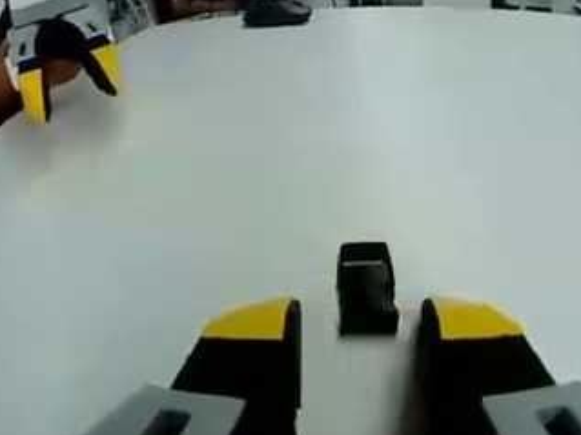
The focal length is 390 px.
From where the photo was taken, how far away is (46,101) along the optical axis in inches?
10.00

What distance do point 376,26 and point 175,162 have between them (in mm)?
349

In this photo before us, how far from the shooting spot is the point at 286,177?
0.684 ft

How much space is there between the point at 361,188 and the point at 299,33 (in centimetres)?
33.2

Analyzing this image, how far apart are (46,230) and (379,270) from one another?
188 millimetres

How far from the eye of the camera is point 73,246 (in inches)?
7.22

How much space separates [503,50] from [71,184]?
1.398ft

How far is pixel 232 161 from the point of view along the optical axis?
0.748 feet

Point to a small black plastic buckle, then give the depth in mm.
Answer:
[366,290], 122 mm

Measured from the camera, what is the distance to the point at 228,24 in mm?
538

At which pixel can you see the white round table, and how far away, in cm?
[512, 177], 17.7 cm

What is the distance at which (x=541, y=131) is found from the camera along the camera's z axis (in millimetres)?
205

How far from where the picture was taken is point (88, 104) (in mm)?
335

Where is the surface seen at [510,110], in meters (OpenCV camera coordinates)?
(0.157, -0.073, 0.232)

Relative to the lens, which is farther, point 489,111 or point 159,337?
point 489,111

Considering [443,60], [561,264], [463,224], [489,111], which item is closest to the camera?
[561,264]

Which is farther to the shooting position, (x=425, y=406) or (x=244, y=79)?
(x=244, y=79)

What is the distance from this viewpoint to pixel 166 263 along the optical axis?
0.17 meters

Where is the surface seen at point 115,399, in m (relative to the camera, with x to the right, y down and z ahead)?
(-0.068, 0.071, 0.122)
